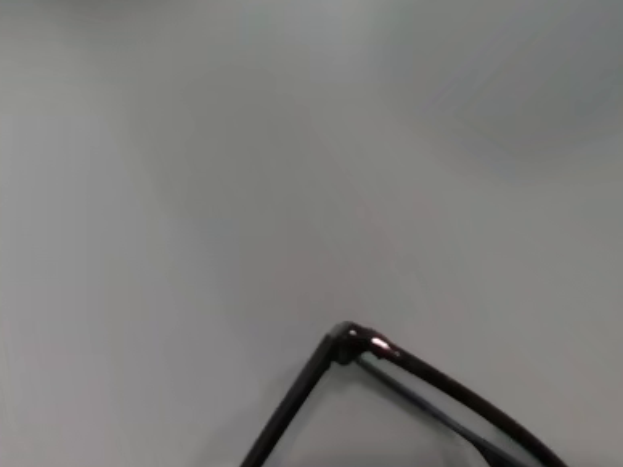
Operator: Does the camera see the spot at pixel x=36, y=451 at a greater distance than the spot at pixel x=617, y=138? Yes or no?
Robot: no
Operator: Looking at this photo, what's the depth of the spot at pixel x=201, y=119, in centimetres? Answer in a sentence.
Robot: From the lens, the spot at pixel x=201, y=119 is about 25.2 centimetres away.
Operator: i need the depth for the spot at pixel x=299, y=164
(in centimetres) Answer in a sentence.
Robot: The distance from the camera to the spot at pixel x=299, y=164 comes out to 25.6 centimetres.
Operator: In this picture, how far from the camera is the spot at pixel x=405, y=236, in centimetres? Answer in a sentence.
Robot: Along the camera's viewing axis, the spot at pixel x=405, y=236 is 26.0 centimetres out.
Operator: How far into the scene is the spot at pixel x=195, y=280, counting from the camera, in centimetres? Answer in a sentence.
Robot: The distance from the camera to the spot at pixel x=195, y=280 is 24.7 centimetres.
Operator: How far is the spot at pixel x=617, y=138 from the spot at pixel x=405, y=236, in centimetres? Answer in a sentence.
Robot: The spot at pixel x=617, y=138 and the spot at pixel x=405, y=236 are 7.1 centimetres apart.
